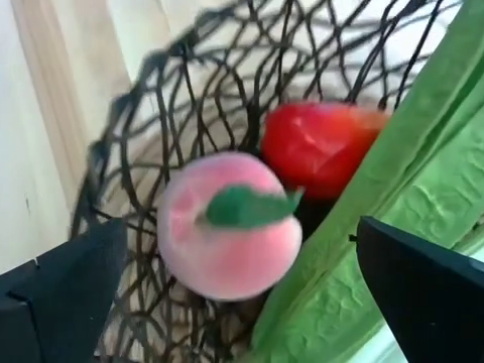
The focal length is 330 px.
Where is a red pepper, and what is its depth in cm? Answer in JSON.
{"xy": [325, 146], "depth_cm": 19.4}
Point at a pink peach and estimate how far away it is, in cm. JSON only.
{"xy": [229, 237], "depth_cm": 15.2}
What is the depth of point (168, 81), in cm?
26.6
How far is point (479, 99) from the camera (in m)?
0.151
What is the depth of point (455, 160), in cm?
15.0
